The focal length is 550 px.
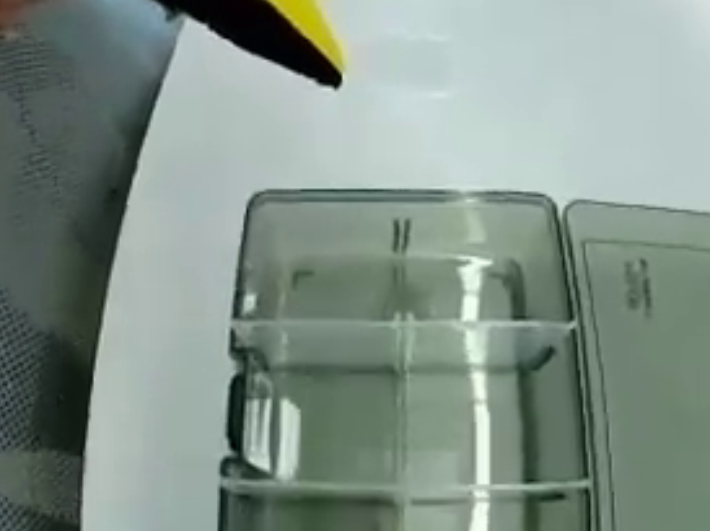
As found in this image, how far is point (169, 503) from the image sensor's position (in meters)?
0.196

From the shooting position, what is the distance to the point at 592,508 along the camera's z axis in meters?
0.148

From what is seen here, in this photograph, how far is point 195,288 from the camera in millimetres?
239

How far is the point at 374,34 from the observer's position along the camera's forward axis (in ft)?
1.027

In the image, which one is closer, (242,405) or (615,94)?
(242,405)

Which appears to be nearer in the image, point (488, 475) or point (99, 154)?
point (488, 475)

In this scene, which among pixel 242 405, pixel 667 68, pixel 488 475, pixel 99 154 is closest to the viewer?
pixel 242 405

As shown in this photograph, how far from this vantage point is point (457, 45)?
1.004 feet

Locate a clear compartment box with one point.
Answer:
(408, 420)

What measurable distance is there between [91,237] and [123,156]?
0.172 ft

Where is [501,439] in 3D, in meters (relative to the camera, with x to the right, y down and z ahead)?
(0.058, 0.068, 0.201)

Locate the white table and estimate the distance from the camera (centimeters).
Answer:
[602, 19], 32.1 centimeters

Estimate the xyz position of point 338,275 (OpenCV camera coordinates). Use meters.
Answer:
(-0.007, 0.004, 0.237)

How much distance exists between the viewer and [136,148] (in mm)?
293

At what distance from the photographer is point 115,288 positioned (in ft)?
0.798

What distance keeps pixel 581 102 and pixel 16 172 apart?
301mm

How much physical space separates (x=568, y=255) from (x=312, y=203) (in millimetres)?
98

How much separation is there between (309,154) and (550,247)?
0.130 meters

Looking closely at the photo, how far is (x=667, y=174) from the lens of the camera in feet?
0.849
